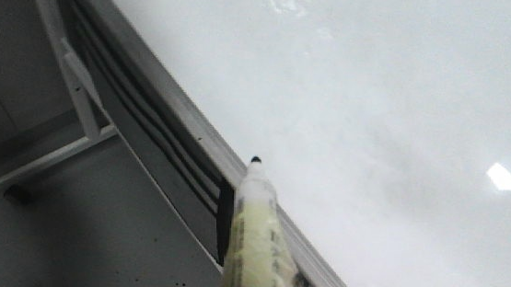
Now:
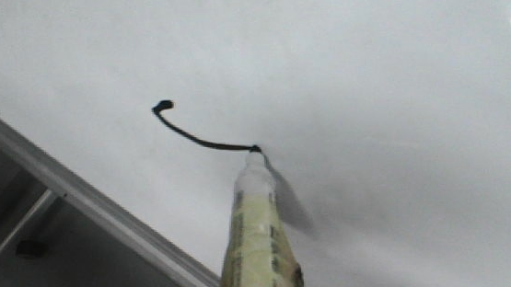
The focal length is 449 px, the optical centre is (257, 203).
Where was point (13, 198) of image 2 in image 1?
[24, 144]
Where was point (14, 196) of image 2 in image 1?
[26, 143]
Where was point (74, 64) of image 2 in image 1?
[259, 60]
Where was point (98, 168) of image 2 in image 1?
[237, 129]
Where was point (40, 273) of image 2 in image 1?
[18, 220]
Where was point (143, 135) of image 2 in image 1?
[287, 118]
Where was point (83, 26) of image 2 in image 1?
[281, 41]
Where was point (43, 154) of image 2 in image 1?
[194, 107]
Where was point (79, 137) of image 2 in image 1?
[234, 105]
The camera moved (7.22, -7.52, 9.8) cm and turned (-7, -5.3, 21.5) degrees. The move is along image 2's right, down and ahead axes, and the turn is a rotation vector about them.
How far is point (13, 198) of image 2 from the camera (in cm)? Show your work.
Same point in image 1: (24, 144)
Lens distortion: small
Without the rotation = (24, 144) rotated by (7, 5.3, -21.5) degrees = (56, 172)
Disparity in x = 56 − 13 = 43 px
Pixels from centre = 56 − 257 = -201 px
Depth = (focal length × move right − pixels from centre × move ahead) ÷ disparity = (449 × 7.22 − (-201) × 9.8) ÷ 43 = (3241.78 − (-1969.8)) ÷ 43 = 5211.58 ÷ 43 = 121.2 cm
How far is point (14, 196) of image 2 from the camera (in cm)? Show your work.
Same point in image 1: (26, 143)
Lens distortion: small
Without the rotation = (26, 143) rotated by (7, 5.3, -21.5) degrees = (58, 171)
Disparity in x = 58 − 14 = 44 px
Pixels from centre = 58 − 257 = -199 px
Depth = (focal length × move right − pixels from centre × move ahead) ÷ disparity = (449 × 7.22 − (-199) × 9.8) ÷ 44 = (3241.78 − (-1950.2)) ÷ 44 = 5191.98 ÷ 44 = 118.0 cm
